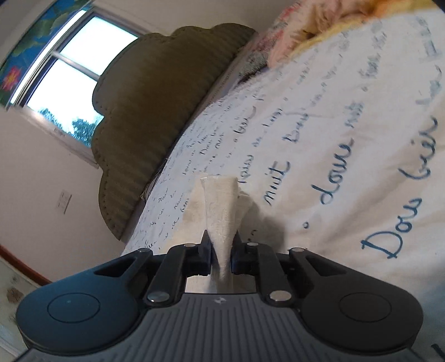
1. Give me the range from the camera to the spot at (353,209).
About 0.107 m.
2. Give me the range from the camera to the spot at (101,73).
About 1.279 m.
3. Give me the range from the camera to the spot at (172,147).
About 1.447 m.
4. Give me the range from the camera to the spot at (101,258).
About 1.375 m.
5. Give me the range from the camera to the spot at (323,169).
About 0.144 m.
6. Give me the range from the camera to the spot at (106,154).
About 1.292 m.
